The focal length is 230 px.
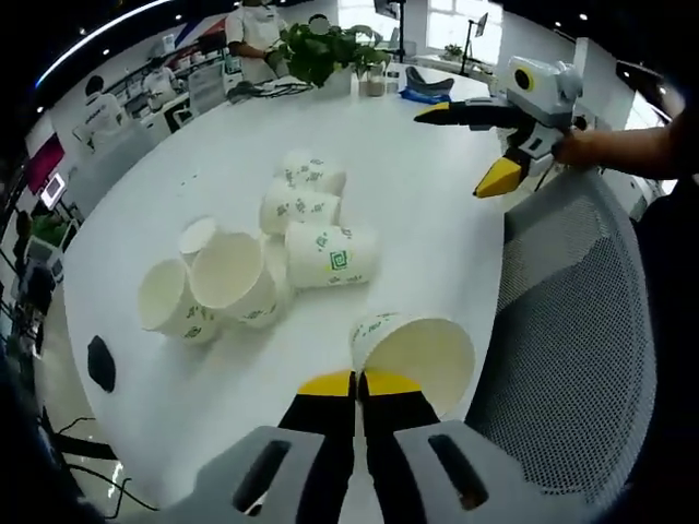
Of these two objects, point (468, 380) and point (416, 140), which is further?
point (416, 140)

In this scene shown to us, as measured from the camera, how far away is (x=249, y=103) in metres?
0.723

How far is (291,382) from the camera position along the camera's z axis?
194mm

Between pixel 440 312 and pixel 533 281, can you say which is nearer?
pixel 440 312

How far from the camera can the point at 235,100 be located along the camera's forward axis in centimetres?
73.7

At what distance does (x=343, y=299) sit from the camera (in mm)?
243

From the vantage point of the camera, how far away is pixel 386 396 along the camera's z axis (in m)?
0.078

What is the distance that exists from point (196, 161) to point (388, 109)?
54.9cm

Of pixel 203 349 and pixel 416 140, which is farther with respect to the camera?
pixel 416 140

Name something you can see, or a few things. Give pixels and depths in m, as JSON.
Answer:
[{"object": "paper cup", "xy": [415, 349], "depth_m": 0.108}]

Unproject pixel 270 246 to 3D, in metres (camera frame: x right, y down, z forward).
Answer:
(-0.108, -0.019, 0.285)

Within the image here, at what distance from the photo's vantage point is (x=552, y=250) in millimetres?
240

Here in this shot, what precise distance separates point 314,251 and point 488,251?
0.227 m

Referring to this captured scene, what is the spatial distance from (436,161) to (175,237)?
49.2cm

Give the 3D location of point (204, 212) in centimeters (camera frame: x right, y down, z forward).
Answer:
(-25.7, -8.4, 33.1)

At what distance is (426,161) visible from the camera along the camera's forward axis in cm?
39.3

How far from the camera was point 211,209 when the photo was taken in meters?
0.335

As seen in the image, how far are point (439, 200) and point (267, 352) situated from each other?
0.310 metres
